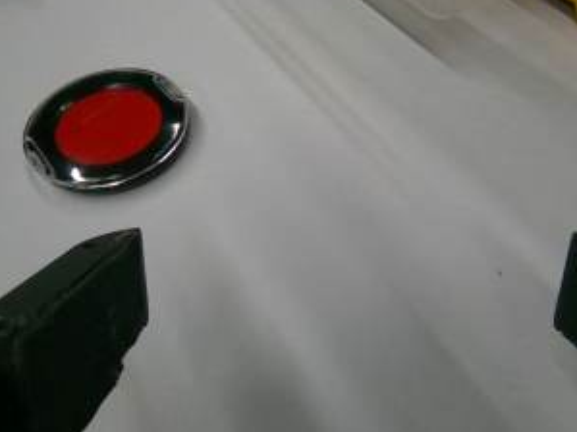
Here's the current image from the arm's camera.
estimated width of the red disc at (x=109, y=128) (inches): 1.5
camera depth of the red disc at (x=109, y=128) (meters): 0.160
